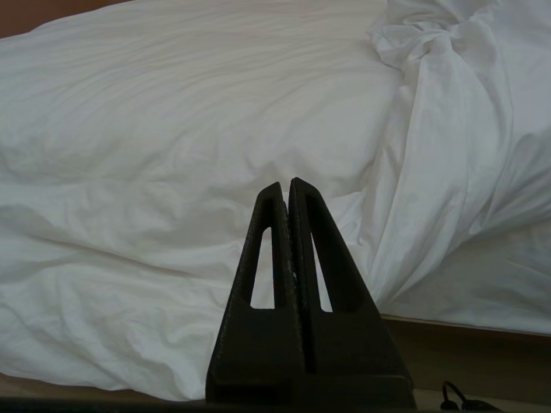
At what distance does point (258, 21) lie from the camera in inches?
38.43

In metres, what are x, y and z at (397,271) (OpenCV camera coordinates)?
(0.112, 0.060, 0.355)

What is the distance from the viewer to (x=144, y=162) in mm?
484

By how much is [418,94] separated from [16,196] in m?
0.54

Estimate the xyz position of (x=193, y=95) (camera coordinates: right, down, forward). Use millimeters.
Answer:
(-117, -159, 538)

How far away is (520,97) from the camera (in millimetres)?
417

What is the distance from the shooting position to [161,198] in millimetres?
483

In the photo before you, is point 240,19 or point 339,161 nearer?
point 339,161

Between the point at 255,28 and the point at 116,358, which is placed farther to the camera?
the point at 255,28

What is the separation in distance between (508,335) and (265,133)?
0.45 metres

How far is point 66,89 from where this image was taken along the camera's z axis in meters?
0.56

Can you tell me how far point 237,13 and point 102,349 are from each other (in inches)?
37.46

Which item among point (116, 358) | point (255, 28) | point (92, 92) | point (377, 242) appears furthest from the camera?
point (255, 28)

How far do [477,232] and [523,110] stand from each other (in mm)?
135

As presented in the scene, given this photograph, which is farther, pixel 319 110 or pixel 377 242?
pixel 319 110

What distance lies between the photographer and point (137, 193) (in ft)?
1.59

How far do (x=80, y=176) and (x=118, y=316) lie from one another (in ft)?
0.63

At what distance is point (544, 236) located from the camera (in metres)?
0.47

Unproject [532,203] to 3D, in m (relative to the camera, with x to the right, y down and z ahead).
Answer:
(0.264, -0.003, 0.401)

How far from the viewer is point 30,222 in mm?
508

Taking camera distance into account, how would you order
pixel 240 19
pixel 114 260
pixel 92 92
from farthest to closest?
pixel 240 19, pixel 92 92, pixel 114 260

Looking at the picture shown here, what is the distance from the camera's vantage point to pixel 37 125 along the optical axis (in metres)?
0.51

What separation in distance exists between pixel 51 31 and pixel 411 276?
913 millimetres
